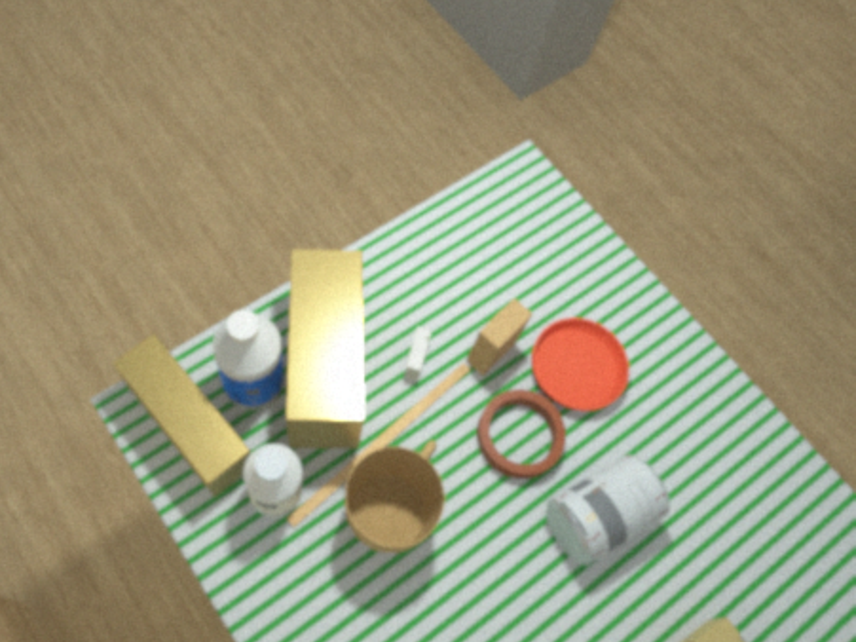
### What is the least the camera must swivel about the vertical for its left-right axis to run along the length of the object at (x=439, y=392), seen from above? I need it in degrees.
~44 deg

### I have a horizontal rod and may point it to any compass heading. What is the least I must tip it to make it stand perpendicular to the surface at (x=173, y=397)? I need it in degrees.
~90 deg

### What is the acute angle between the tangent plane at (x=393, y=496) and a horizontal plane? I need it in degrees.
~0 deg

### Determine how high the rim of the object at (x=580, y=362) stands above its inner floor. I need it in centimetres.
~1.8 cm

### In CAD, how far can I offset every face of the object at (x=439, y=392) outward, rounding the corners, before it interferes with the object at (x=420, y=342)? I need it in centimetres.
~2.0 cm

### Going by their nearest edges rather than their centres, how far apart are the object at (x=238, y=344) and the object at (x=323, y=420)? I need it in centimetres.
~0.8 cm

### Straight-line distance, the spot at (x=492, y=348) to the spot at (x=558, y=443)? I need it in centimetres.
~13.2 cm

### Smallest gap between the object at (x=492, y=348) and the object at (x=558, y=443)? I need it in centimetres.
~3.2 cm

